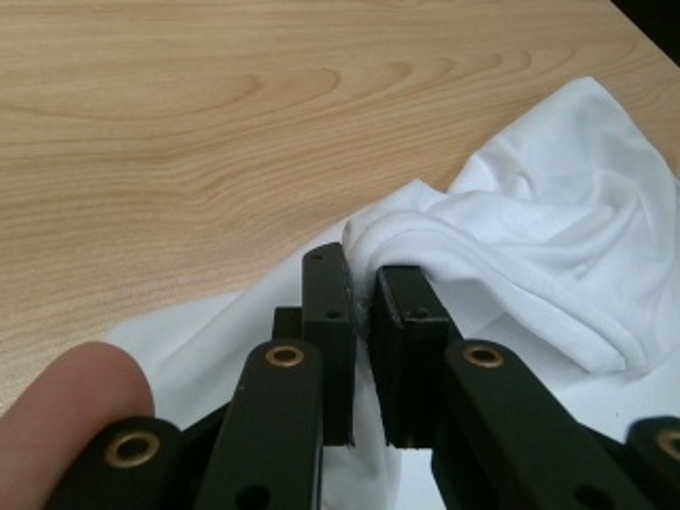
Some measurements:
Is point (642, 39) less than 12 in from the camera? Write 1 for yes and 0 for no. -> 0
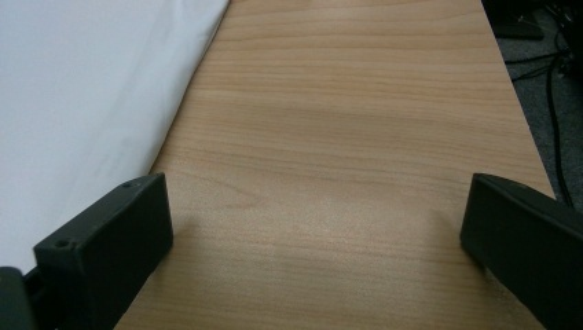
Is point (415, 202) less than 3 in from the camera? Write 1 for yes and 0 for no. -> 0
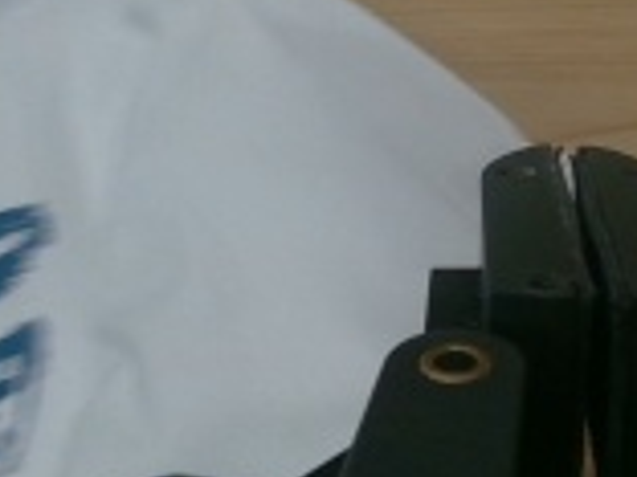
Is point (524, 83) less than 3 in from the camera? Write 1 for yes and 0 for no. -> 0
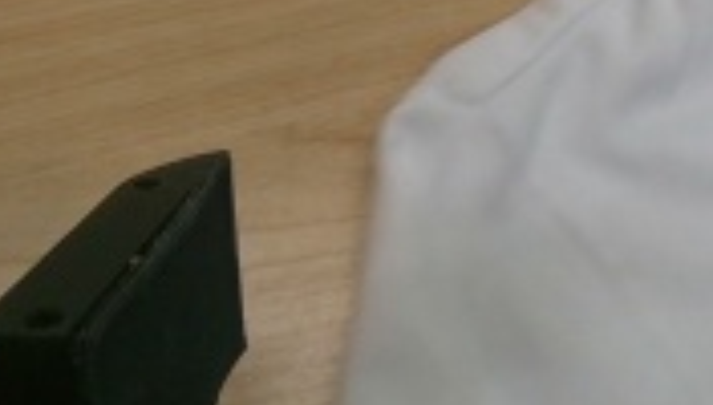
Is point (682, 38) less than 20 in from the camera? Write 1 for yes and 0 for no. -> 1
